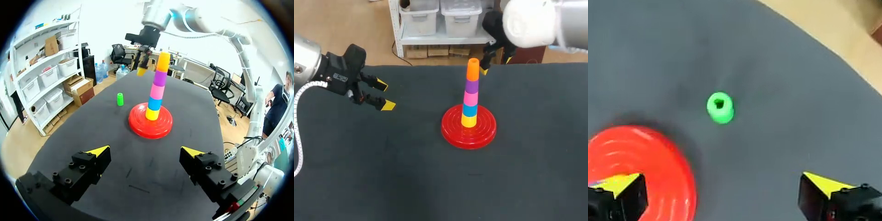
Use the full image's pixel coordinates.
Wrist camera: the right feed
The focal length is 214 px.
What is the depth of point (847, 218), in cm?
6.0
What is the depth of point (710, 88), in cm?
26.9
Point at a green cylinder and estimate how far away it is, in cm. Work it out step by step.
Position in the image: (720, 107)
Opposite edges: (707, 108), (733, 108)
Size in the image = 733 - 707 = 26 px
True size ≈ 2.6 cm
Distance from the camera = focal length * true size / size in the image = 214 * 2.6 / 26 = 21.4 cm
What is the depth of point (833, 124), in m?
0.253
